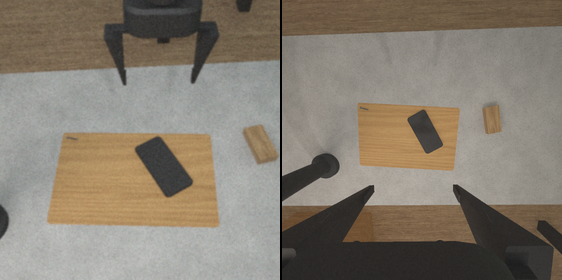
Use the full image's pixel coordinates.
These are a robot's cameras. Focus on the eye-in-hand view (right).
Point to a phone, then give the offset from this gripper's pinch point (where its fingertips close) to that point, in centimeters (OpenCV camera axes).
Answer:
(425, 131), offset (2.1, -8.4, 27.9)

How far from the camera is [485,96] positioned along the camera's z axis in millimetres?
407

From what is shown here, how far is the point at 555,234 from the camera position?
122.3 centimetres

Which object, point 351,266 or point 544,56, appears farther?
point 544,56

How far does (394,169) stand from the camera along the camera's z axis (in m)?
0.458

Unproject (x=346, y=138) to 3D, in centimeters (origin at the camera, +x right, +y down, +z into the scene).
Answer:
(-26.7, -0.4, 44.1)

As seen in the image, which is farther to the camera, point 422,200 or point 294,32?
point 294,32

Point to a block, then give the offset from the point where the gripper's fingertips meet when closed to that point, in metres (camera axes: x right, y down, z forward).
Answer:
(492,119), offset (0.235, -0.121, 0.255)

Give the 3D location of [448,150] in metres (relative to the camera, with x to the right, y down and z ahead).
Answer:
(0.095, 0.036, 0.441)

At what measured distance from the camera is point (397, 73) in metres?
0.400

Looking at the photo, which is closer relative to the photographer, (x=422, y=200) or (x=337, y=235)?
(x=337, y=235)

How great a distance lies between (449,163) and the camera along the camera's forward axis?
449mm

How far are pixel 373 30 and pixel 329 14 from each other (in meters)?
0.397

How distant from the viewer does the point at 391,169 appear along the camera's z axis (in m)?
0.458

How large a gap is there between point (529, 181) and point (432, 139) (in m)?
0.393

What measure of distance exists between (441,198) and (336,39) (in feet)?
2.107

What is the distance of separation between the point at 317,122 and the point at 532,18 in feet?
5.705

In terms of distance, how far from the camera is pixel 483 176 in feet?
1.496

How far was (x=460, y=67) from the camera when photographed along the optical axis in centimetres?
39.3
